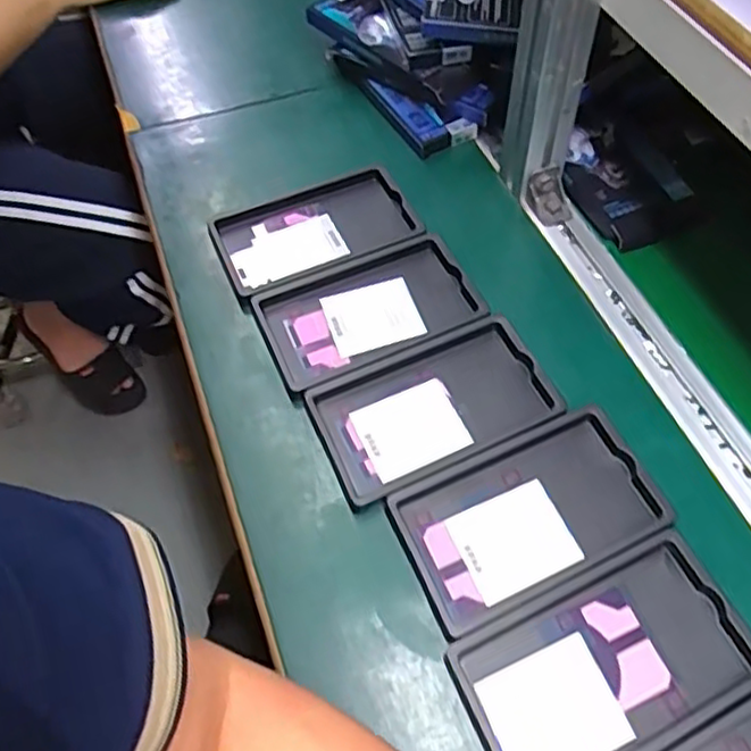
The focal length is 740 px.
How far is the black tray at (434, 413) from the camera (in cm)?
51.3
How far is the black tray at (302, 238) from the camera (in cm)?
61.2
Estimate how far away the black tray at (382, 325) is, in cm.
56.3
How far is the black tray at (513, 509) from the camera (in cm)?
46.7
